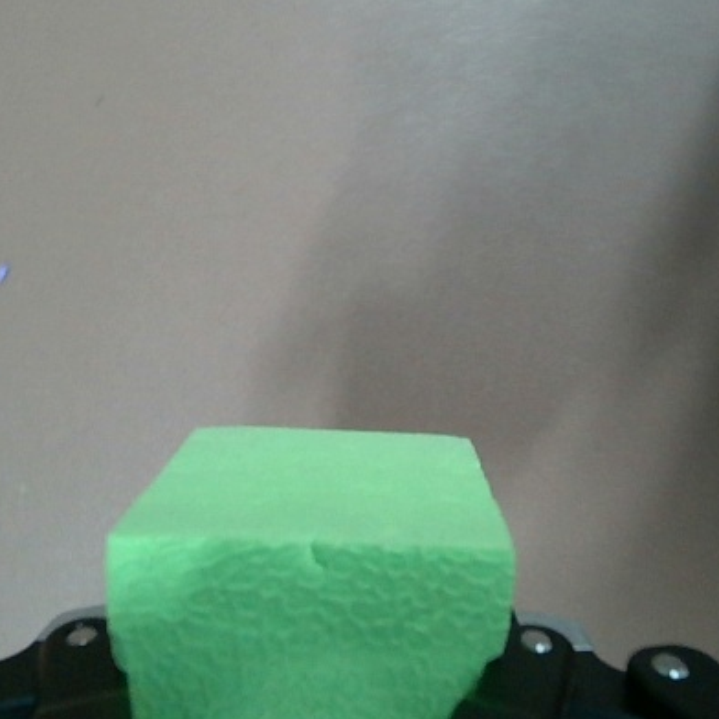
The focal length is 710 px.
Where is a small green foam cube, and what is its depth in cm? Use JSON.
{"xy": [314, 580], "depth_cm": 10.0}
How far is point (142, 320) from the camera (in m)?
0.235
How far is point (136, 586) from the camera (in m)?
0.100
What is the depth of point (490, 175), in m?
0.232
